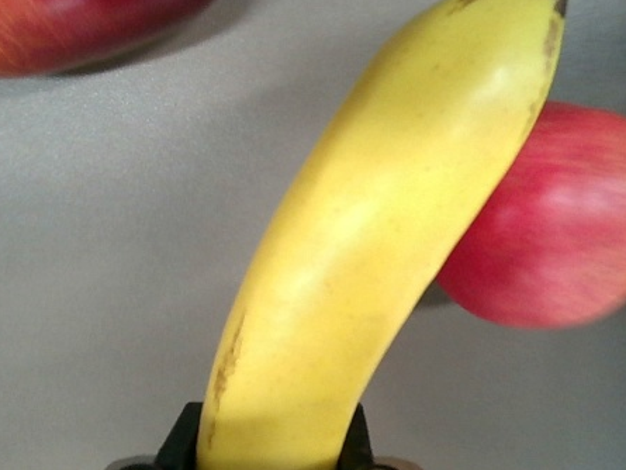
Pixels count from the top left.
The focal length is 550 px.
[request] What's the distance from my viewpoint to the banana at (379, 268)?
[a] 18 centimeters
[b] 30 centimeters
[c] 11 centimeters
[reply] [c] 11 centimeters
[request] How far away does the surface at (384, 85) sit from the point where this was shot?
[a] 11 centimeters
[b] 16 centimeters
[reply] [a] 11 centimeters
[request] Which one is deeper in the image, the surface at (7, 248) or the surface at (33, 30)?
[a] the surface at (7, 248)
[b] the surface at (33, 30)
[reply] [a] the surface at (7, 248)
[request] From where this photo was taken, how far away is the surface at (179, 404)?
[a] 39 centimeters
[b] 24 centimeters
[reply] [b] 24 centimeters
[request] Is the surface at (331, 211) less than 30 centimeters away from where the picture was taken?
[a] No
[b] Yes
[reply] [b] Yes
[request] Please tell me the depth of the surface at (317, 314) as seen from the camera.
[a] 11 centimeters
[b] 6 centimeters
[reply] [a] 11 centimeters
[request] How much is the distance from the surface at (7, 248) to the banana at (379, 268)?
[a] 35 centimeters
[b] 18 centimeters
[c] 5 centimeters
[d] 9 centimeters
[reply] [b] 18 centimeters
